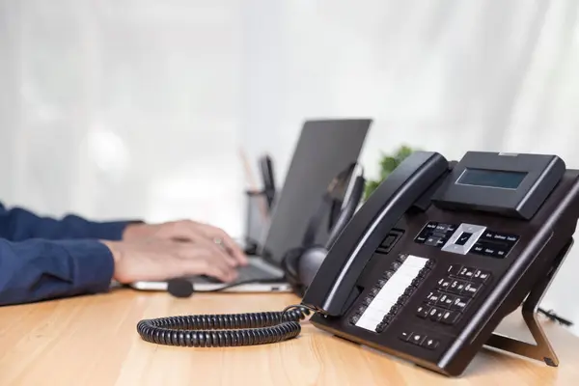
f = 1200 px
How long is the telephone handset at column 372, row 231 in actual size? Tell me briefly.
18 cm.
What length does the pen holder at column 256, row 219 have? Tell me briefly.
10 cm, roughly.
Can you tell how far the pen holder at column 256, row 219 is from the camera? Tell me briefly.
200 cm or so.
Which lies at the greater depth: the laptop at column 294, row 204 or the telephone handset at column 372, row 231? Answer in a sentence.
The laptop, it's more distant.
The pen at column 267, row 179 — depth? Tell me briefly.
Depth: 195 cm.
